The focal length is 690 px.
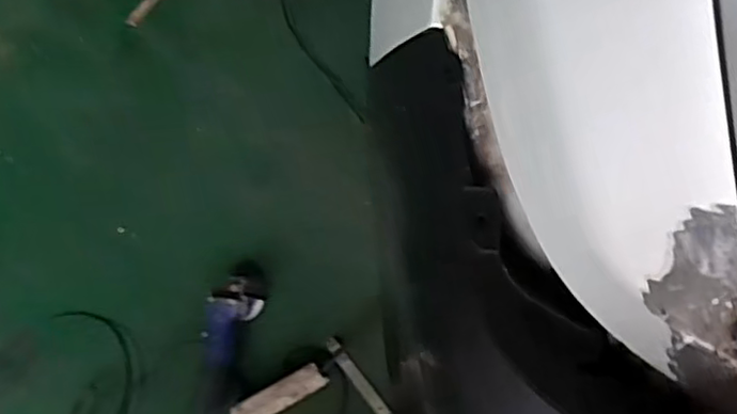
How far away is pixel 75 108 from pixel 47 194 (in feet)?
0.889

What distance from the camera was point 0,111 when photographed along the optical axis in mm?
1718

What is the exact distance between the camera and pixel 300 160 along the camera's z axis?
162.7 centimetres

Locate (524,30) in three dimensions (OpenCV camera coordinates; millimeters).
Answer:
(103, -116, 441)

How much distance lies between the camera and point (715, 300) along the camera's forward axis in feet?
1.078

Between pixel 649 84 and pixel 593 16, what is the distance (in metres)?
0.062

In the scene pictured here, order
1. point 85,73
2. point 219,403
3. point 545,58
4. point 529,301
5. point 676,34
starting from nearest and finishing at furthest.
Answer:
point 676,34 → point 545,58 → point 529,301 → point 219,403 → point 85,73

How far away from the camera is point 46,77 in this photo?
179.4 centimetres

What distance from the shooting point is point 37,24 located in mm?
1875

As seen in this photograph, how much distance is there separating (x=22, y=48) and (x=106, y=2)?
24.3 centimetres

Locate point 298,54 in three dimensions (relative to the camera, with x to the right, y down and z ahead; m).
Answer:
(-0.181, -0.401, 1.811)

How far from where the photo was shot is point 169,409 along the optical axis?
56.87 inches

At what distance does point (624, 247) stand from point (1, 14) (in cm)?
195.2

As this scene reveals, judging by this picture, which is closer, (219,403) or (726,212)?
(726,212)

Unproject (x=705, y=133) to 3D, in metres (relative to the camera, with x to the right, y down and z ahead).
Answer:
(0.183, -0.040, 0.358)

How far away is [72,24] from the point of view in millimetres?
1878

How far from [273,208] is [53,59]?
767mm

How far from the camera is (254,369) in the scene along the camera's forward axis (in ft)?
4.537

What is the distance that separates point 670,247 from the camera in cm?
34.6

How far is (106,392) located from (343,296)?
48.8 cm

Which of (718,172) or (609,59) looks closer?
(718,172)

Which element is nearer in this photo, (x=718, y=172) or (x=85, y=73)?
(x=718, y=172)

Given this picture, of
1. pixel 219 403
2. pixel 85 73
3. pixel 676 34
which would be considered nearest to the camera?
pixel 676 34
